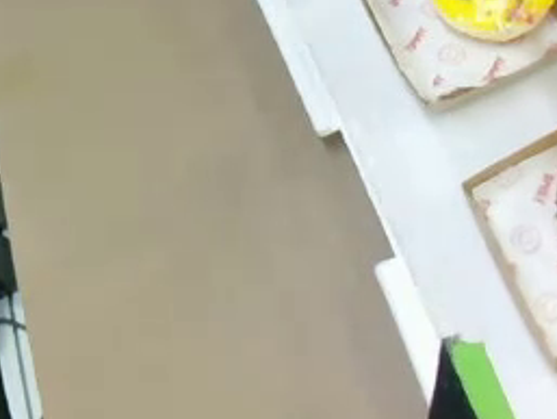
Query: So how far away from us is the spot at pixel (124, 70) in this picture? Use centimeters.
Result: 61.7
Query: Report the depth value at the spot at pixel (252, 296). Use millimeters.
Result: 523
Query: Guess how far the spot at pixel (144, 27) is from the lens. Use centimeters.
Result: 62.5
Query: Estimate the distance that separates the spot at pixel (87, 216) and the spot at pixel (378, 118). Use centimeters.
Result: 22.8
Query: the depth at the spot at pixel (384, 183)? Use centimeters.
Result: 51.6
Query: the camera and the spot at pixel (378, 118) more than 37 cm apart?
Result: yes
